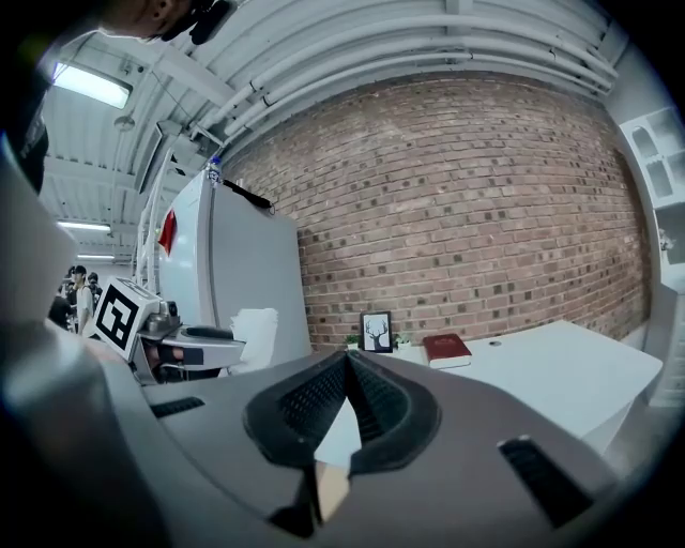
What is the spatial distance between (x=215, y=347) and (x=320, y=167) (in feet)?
3.529

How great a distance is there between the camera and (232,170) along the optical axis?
4.142 ft

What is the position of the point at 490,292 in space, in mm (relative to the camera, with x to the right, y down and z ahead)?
(678, 89, 620)

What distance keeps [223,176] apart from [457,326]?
7.693ft

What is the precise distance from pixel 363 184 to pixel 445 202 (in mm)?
437

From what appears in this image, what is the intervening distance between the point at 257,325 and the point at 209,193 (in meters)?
0.511

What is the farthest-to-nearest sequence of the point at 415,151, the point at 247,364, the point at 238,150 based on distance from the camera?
the point at 238,150 → the point at 415,151 → the point at 247,364

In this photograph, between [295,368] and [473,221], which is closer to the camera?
[295,368]

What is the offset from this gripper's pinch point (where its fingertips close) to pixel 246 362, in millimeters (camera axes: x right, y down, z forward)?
(-111, 51, 54)

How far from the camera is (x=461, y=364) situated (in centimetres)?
47.8

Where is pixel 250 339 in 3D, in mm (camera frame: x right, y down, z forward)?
(-111, 76, 166)

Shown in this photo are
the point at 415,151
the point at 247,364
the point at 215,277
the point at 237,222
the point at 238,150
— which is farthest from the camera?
the point at 238,150

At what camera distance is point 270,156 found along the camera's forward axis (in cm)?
107.3

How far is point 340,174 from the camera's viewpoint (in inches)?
34.06

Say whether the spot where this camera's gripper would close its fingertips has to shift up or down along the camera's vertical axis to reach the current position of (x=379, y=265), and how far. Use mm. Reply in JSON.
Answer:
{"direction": "up", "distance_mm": 93}

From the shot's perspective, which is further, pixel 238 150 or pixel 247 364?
pixel 238 150

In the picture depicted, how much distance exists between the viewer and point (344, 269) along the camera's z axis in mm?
863

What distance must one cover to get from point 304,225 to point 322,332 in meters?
0.648

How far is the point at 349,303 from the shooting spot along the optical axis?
0.857 metres

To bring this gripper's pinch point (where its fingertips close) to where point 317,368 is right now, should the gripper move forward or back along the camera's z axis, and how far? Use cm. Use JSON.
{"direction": "back", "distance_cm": 2.9}

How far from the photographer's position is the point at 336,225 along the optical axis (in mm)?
876

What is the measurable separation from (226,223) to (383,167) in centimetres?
79.5

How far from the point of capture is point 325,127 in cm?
90.3

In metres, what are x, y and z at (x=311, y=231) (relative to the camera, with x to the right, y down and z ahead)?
(-0.205, -0.249, 0.929)

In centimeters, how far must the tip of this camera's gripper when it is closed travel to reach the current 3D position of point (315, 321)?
87.6

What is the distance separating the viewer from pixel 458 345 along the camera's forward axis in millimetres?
562

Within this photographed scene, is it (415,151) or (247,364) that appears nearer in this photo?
(247,364)
